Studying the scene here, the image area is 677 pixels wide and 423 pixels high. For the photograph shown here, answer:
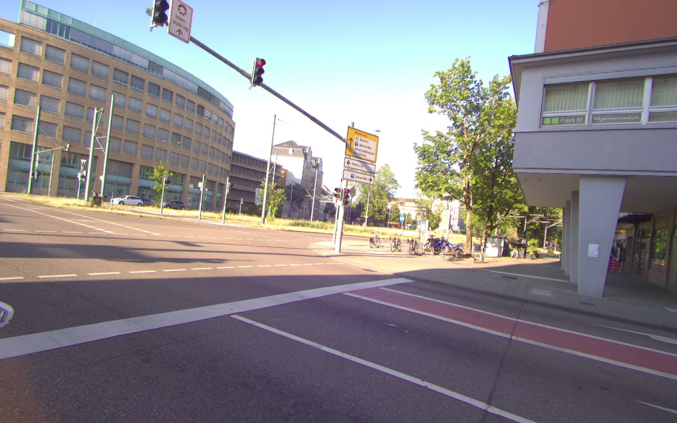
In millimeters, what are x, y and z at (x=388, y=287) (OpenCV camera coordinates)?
(1320, 1740, 9431)

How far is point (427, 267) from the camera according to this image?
50.8 ft

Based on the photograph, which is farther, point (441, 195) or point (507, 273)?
point (441, 195)

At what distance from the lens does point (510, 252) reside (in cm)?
3410

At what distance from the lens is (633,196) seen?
1534 cm

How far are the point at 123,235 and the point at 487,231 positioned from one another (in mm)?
31162

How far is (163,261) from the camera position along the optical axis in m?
8.52

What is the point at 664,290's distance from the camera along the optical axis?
53.1ft

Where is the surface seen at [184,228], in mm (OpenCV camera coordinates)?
(-8493, 399, 18977)

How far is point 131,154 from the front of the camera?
194ft

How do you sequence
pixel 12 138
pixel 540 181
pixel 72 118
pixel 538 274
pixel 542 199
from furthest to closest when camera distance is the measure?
1. pixel 72 118
2. pixel 12 138
3. pixel 542 199
4. pixel 538 274
5. pixel 540 181

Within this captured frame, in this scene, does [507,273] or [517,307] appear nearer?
[517,307]

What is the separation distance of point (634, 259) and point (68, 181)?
226 ft

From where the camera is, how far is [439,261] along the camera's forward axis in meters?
21.0

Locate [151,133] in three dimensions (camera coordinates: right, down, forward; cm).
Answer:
(-3352, -1493, 6175)

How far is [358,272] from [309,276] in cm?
296

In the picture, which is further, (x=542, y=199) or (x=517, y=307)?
(x=542, y=199)

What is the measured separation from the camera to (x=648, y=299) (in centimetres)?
1248

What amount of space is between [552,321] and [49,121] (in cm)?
6514

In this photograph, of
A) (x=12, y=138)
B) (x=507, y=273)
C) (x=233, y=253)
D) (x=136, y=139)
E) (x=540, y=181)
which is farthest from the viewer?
(x=136, y=139)

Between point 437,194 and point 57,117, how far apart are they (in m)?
56.3

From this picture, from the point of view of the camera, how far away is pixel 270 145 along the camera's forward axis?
122 ft

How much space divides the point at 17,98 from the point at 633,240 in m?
71.6
